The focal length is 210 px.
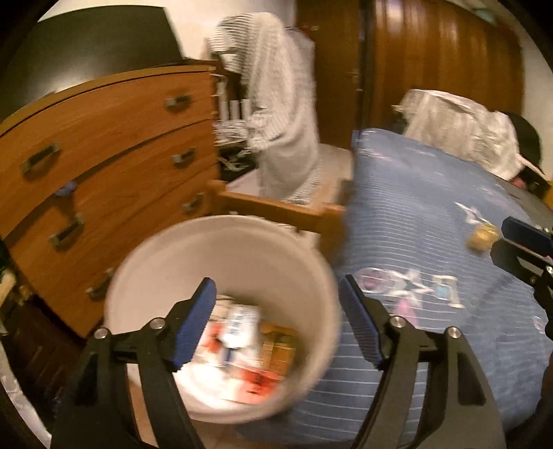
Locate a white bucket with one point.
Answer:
[194,252]

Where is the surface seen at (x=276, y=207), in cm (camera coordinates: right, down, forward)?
(-0.3, -3.4, 34.4)

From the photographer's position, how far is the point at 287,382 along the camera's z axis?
241mm

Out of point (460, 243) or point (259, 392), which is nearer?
point (259, 392)

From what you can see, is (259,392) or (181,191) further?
(181,191)

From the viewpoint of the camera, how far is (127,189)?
44.7 cm

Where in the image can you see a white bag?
(456,128)

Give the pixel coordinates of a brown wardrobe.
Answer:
[442,59]

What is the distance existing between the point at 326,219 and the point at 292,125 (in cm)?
110.6

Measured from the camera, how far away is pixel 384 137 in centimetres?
92.1

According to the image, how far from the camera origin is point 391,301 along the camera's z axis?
0.201 m

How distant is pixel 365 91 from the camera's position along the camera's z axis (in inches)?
70.75

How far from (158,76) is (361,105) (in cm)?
224.0

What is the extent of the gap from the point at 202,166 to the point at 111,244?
42.2 centimetres

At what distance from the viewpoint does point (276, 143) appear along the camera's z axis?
1051 mm

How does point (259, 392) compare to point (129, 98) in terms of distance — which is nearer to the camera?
point (259, 392)

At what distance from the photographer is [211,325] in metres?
0.313

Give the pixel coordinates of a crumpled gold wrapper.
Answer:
[482, 237]

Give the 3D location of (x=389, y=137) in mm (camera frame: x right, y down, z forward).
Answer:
(574, -473, 924)

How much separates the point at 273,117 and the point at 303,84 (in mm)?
645

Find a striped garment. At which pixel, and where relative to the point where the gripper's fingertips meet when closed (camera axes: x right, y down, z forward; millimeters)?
[280, 114], offset (11, -696, 971)

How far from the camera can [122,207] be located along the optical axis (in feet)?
1.456
